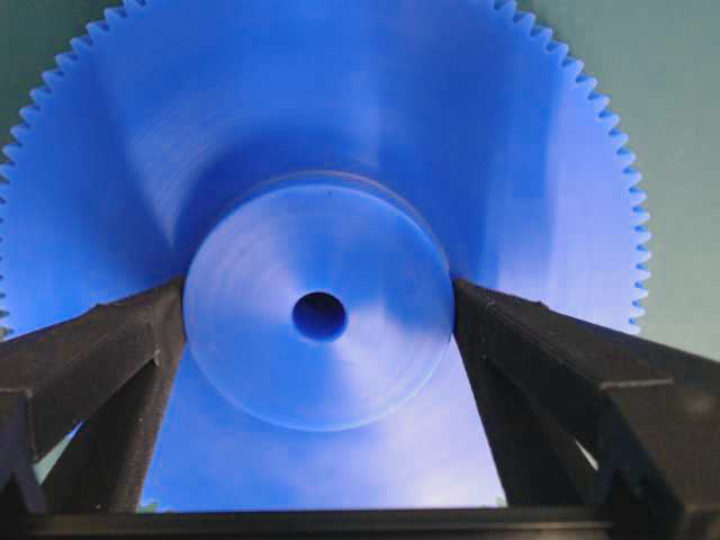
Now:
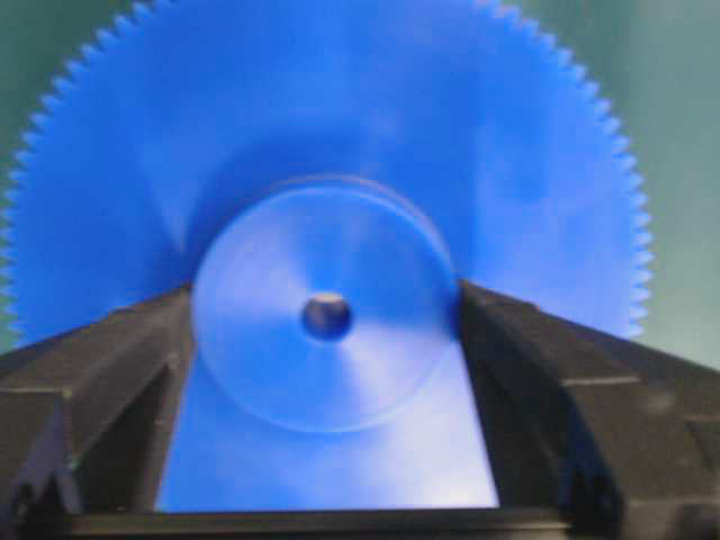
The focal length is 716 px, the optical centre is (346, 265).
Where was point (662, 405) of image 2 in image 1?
on the gripper
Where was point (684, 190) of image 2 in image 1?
out of view
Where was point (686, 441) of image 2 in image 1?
on the gripper
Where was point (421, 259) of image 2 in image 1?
moved
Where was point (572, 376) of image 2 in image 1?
on the gripper
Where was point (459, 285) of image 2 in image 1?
moved
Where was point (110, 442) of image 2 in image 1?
on the gripper
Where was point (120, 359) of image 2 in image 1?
on the gripper
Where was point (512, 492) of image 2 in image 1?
on the gripper
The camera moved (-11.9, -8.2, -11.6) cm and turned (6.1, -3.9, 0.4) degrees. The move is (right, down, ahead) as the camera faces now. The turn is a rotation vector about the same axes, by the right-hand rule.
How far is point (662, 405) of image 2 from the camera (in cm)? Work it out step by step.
In image 1: it moves with the camera, so can't triangulate
Estimated depth ≈ 9.3 cm
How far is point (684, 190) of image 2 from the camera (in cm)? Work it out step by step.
In image 1: out of view, so can't triangulate
Estimated depth ≈ 25.2 cm
